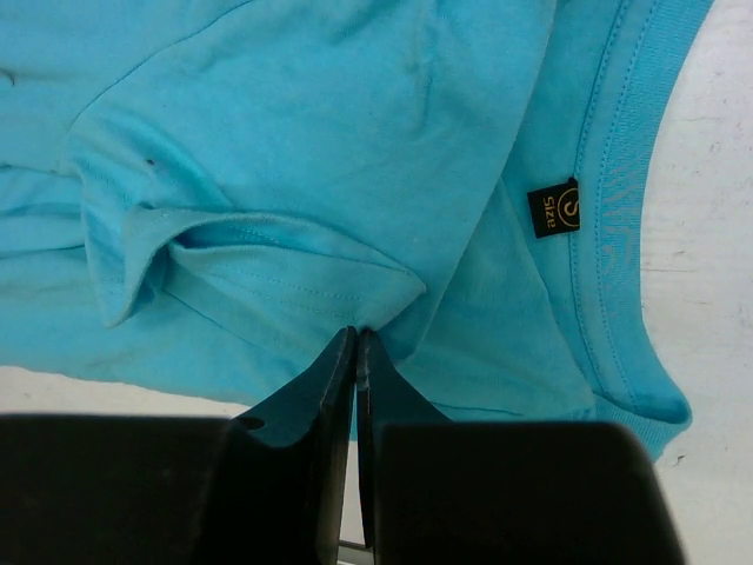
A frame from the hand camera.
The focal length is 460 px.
the small black label width, estimated: 0.016 m.
the small black label z-depth: 0.156 m.
the small black label at (555, 214) to the turquoise cloth at (239, 181) straight line: 0.117 m.
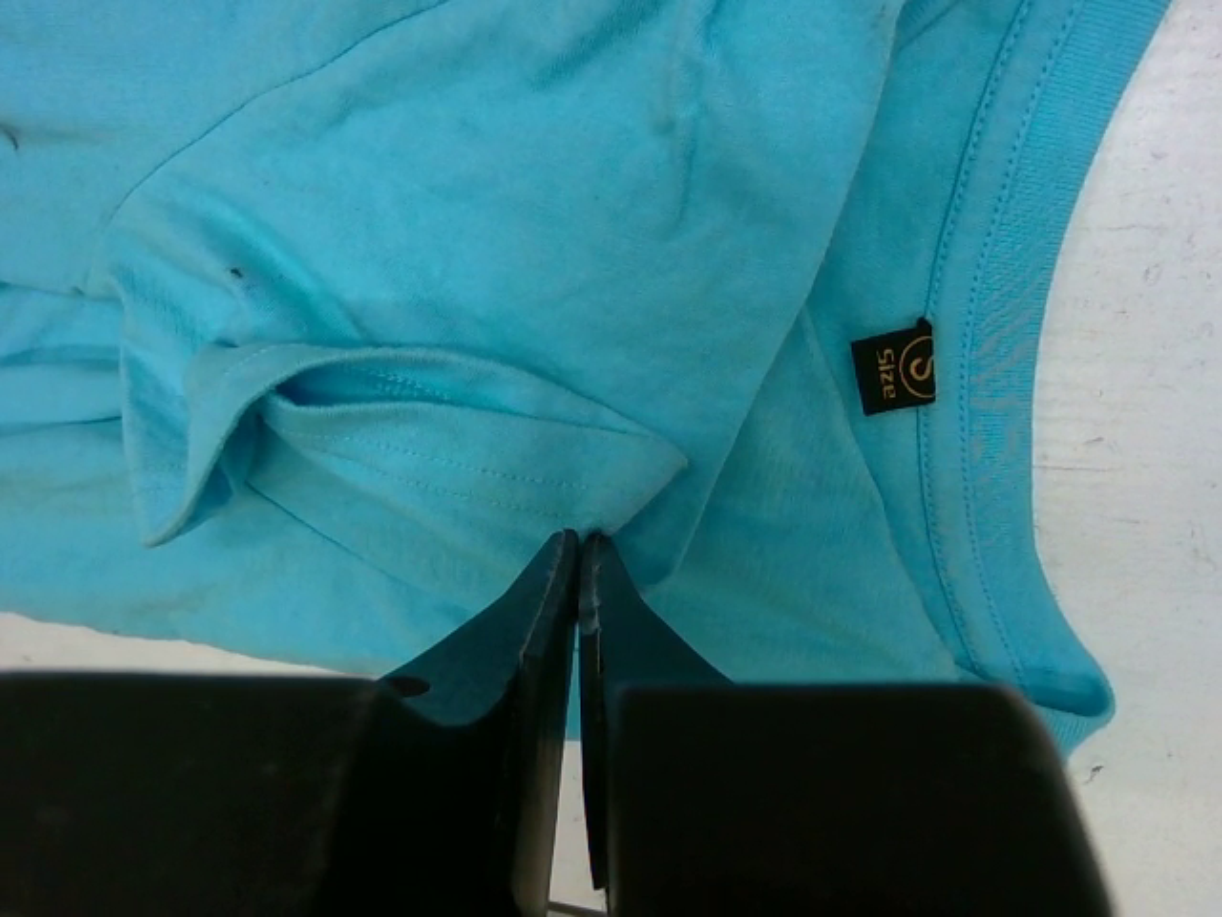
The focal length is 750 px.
the turquoise cloth z-depth: 0.175 m.
the turquoise cloth at (388, 295) to the small black label at (892, 362) straight line: 0.114 m.
